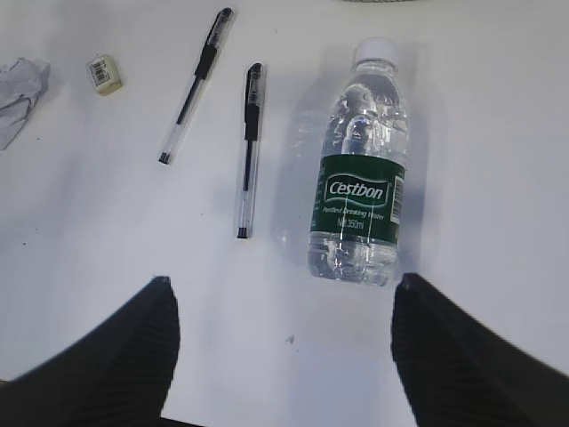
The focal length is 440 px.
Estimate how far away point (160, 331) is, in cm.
10.3
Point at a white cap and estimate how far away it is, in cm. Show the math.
Position in the image: (376, 48)
Opposite edges: (356, 49), (398, 52)
Size in the image = √((398 − 356)² + (52 − 49)²) = 42 px
Physical size ≈ 3.0 cm
Depth = focal length × physical size ÷ size in the image = 440 × 3.0 ÷ 42 = 31.4 cm
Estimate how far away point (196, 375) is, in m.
0.339
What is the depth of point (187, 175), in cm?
37.5
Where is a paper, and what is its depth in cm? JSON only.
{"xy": [22, 77], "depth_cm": 43.7}
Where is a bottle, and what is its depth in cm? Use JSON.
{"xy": [354, 226], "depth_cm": 27.7}
